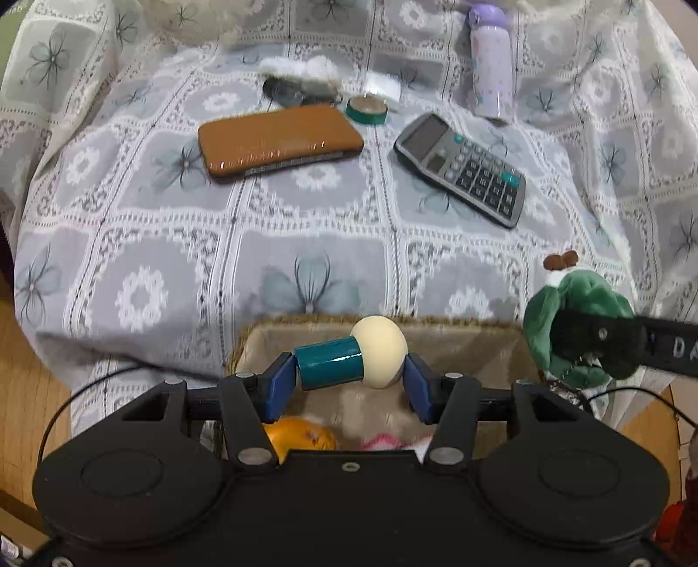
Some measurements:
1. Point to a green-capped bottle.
This photo doesn't show any green-capped bottle.
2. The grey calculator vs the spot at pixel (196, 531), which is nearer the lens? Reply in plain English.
The spot at pixel (196, 531) is nearer the lens.
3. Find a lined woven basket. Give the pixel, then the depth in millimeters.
(458, 345), 232 mm
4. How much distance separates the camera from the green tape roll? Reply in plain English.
About 326 mm.
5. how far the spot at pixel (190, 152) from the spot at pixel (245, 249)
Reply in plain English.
I'd say 128 mm.
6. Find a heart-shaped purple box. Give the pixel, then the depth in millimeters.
I don't see the heart-shaped purple box anywhere in the frame.
